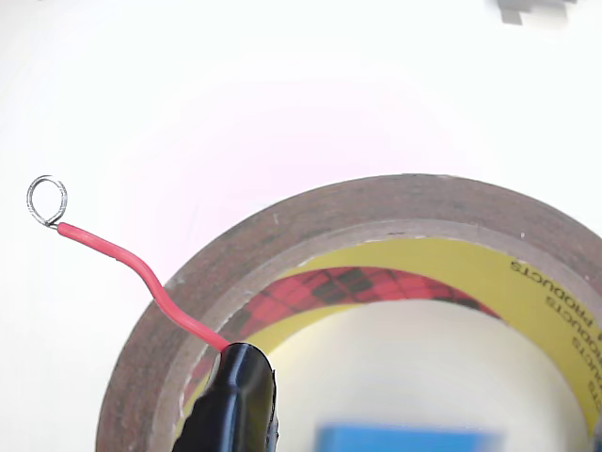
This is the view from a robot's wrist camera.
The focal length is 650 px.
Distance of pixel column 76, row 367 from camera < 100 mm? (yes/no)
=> no
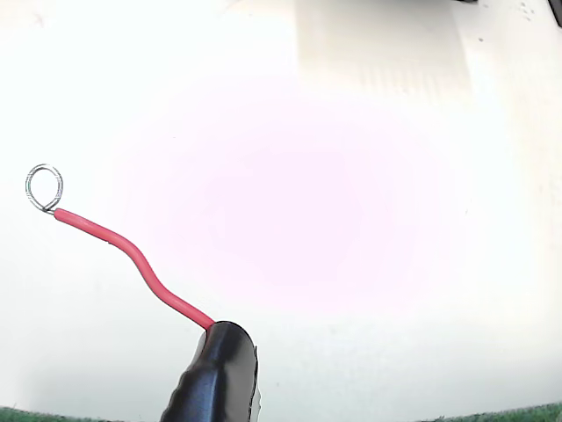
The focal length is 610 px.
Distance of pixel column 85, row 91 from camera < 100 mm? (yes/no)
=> no
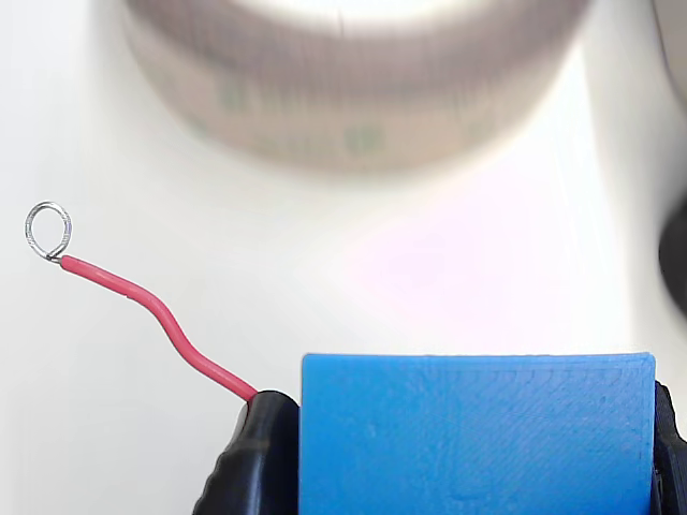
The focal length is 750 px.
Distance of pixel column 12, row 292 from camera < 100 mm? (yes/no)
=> no
